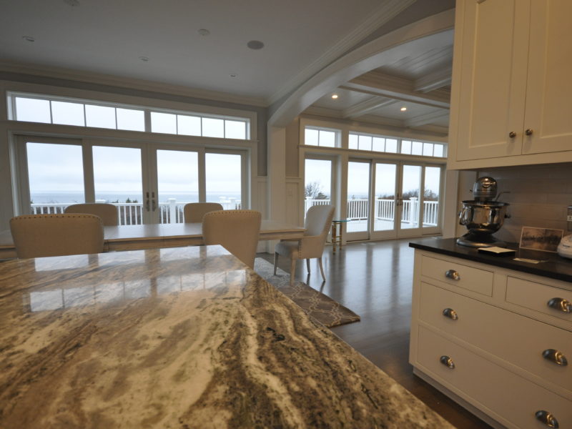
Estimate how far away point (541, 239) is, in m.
1.438
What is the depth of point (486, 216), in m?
1.486
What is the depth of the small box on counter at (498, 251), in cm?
133.6
